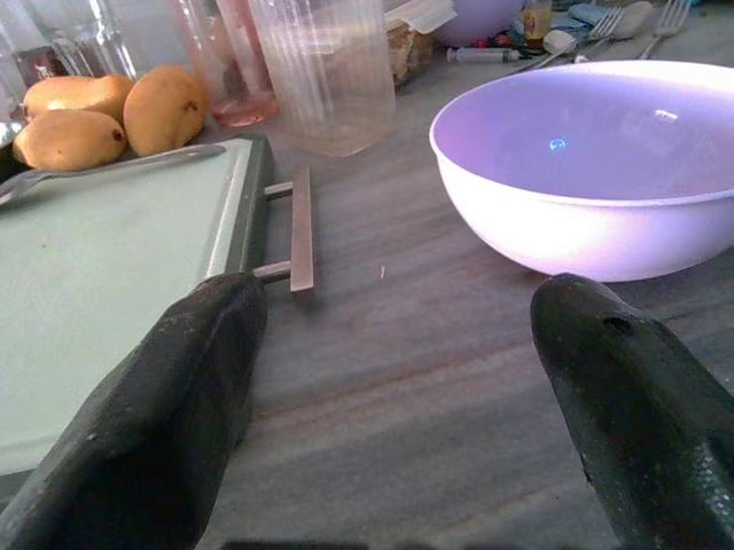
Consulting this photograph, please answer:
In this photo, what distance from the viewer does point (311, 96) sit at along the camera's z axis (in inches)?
12.83

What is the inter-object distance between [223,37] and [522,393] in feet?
1.34

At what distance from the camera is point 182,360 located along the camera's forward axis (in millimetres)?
65

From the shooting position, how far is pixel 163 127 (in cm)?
38.9

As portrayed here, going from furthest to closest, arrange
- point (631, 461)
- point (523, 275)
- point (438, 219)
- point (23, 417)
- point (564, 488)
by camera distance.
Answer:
point (438, 219), point (523, 275), point (23, 417), point (564, 488), point (631, 461)

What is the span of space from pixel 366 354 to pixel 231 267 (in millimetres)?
81

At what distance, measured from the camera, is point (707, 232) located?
0.15 metres

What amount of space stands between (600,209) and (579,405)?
0.08 metres

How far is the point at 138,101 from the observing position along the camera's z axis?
0.39 metres

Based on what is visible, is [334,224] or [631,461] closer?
[631,461]

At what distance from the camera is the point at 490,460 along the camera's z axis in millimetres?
152

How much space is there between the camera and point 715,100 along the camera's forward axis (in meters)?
0.21

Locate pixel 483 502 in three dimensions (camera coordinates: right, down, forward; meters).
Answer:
(0.033, 0.068, 0.142)

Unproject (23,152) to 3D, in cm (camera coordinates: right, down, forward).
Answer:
(-29.4, -10.5, 39.4)

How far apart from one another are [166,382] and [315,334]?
0.15 meters

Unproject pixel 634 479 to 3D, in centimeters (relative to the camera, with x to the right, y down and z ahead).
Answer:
(3.7, 2.8, 6.6)

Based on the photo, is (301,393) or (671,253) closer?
(671,253)

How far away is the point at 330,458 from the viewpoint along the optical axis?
0.16 m

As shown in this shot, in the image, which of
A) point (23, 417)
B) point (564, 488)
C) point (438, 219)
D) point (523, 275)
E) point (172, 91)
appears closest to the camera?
point (564, 488)

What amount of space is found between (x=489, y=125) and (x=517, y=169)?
26 millimetres

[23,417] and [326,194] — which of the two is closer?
[23,417]

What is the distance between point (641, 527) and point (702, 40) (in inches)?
19.52

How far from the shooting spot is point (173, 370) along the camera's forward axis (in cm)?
6.3
